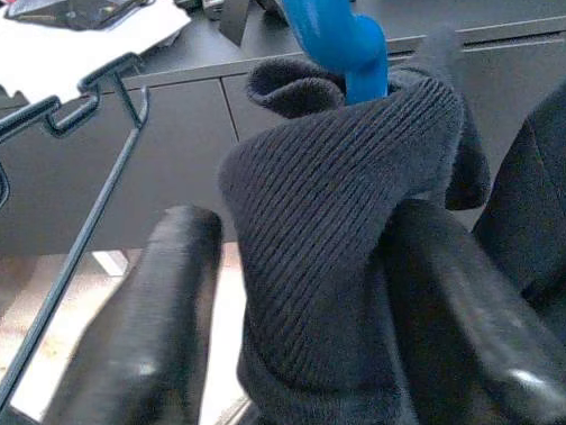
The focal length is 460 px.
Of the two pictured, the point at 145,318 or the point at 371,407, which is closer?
the point at 145,318

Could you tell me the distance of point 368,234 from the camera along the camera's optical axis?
8.2 cm

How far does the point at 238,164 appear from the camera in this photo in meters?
0.089

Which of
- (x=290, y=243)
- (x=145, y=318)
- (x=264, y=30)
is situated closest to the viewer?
(x=145, y=318)

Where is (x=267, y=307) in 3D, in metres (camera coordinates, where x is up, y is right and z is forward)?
(-0.018, -0.003, 0.086)

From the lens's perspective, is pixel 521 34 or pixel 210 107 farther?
pixel 210 107

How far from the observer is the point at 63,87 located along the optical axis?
0.496 m

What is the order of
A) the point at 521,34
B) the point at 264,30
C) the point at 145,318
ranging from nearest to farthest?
the point at 145,318
the point at 521,34
the point at 264,30

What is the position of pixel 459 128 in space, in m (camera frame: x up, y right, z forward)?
(0.017, 0.036, 0.091)

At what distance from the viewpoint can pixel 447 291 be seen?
0.067 m

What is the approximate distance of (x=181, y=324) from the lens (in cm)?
6.2

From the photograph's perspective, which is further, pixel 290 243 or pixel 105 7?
pixel 105 7

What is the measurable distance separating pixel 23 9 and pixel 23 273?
670 mm

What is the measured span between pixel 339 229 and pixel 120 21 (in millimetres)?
600

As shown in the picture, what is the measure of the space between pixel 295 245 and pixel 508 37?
1.534 feet

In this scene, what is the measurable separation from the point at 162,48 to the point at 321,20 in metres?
0.545

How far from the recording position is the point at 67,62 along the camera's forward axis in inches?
20.74

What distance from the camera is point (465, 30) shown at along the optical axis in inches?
17.70

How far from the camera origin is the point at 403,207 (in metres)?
0.091

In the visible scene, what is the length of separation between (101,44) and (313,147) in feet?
1.818

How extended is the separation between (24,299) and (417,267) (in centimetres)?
113.3

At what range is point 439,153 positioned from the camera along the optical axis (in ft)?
0.290

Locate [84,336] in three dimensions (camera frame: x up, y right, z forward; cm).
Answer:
(-1.7, -2.7, 6.1)
